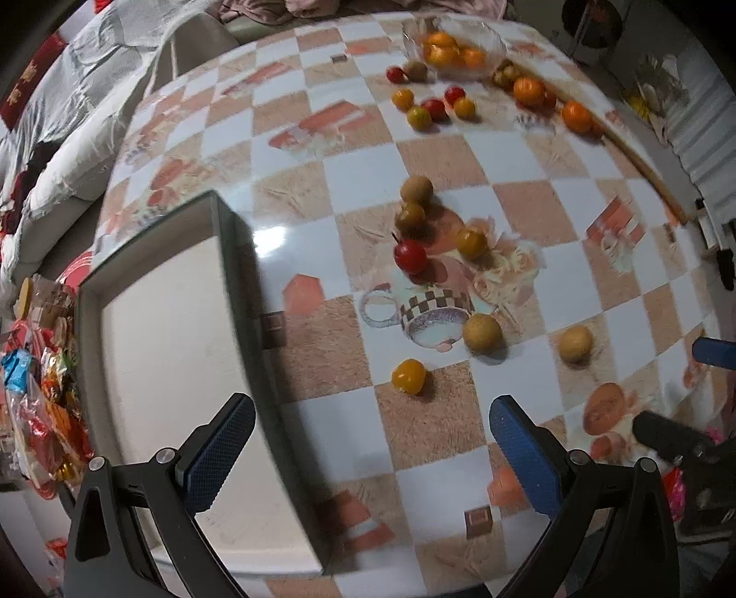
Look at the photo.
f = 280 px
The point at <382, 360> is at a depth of 18.4 centimetres.
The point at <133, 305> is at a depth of 20.4 centimetres.
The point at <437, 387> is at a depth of 17.8 centimetres.
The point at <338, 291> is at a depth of 19.5 centimetres.
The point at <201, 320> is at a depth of 19.5 centimetres.
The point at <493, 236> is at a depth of 19.4 centimetres.
